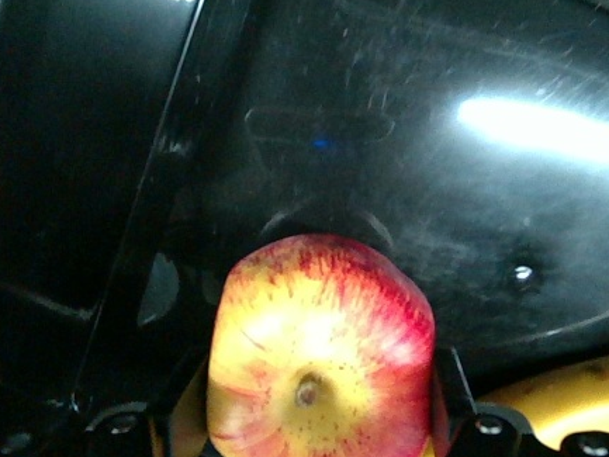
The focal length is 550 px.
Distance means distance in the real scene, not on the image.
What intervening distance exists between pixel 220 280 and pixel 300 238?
56 mm

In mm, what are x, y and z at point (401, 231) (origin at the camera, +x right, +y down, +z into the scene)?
(37, 1, 204)

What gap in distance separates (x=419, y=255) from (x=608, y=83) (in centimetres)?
9.5

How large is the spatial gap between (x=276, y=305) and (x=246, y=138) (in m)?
0.08

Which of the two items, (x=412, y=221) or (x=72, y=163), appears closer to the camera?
(x=72, y=163)

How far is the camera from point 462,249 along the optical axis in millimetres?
203

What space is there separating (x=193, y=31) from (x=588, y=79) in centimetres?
14.6

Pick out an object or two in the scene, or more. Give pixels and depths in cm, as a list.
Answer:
- apple [319,366]: 14.1 cm
- glossy tray [322,73]: 19.5 cm

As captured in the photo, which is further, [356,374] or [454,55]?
[454,55]

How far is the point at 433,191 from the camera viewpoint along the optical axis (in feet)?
0.66

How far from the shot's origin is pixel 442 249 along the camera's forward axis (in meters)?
0.20

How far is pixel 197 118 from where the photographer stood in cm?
20.0

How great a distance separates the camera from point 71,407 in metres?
0.22

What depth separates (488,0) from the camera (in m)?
0.19

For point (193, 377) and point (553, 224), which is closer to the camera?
point (193, 377)

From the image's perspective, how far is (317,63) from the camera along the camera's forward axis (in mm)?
194

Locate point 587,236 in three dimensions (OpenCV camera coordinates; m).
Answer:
(0.108, 0.003, 0.200)

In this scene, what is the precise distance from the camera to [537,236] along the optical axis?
0.20 metres
